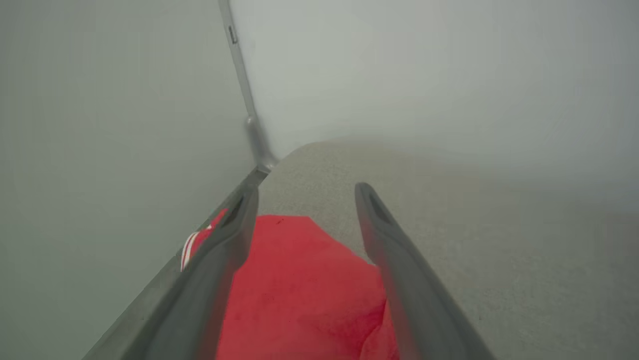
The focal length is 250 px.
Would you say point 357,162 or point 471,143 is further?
point 471,143

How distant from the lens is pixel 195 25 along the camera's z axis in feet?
1.557

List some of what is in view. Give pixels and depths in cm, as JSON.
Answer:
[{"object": "crumpled garment", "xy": [299, 285], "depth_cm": 20.3}]

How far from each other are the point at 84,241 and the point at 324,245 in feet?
1.475

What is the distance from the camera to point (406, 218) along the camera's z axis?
30.8 centimetres

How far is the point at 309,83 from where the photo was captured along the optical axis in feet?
1.869

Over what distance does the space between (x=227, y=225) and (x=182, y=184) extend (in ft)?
1.820

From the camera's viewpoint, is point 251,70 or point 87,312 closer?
point 87,312

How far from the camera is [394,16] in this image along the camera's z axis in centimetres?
40.8

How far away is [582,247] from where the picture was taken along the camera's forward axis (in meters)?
0.271

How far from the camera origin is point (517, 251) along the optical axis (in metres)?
0.269

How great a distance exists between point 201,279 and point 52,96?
0.443 m

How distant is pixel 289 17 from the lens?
19.32 inches

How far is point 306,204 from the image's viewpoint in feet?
1.099

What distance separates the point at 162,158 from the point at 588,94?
758mm

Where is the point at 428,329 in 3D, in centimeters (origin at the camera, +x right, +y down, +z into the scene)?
(2.5, 3.5, 5.4)

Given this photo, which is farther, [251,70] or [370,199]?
[251,70]

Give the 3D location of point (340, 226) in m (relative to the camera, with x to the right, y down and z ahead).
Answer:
(0.028, 0.067, 0.303)
